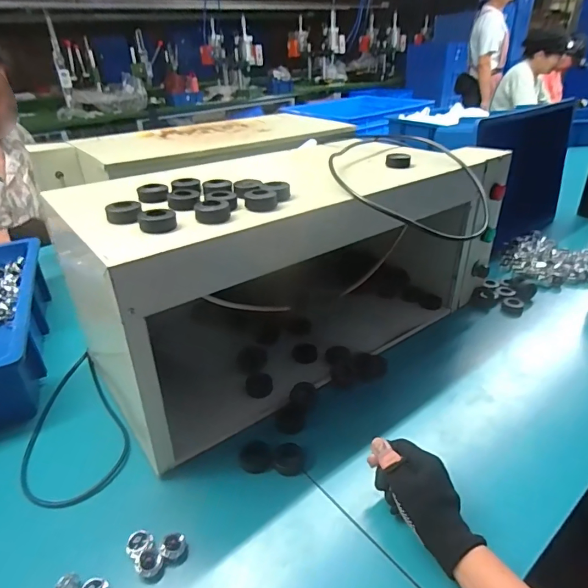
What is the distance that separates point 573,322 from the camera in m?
0.809

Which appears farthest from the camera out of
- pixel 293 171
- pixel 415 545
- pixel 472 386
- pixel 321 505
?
pixel 293 171

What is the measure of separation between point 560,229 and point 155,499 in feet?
4.347

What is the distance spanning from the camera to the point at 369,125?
6.366ft

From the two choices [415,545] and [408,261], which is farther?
[408,261]

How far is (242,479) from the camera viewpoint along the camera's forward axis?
506 millimetres

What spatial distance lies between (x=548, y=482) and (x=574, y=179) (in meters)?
1.080

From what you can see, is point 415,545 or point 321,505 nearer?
point 415,545

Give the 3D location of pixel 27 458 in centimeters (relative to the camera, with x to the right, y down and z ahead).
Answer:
(-34.7, 21.4, 55.2)

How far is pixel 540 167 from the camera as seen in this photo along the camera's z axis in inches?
49.12

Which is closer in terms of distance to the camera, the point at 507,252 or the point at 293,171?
the point at 293,171

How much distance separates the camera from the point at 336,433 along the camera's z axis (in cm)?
55.8

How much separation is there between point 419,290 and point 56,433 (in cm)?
68.1

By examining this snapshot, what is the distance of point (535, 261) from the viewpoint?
0.969m

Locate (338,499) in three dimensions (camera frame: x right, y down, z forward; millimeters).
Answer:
(50, 231, 477)

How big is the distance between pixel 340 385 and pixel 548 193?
1.034m

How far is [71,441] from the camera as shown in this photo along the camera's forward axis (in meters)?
0.571

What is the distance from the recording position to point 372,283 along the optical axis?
2.748 ft

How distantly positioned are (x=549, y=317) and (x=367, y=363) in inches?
15.96

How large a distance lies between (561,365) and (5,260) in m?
1.101

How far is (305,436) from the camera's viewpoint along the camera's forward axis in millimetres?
550

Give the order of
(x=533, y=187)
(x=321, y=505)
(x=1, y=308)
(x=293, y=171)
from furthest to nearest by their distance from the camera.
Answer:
(x=533, y=187) → (x=1, y=308) → (x=293, y=171) → (x=321, y=505)

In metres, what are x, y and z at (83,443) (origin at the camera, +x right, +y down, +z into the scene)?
(-0.281, 0.200, 0.566)
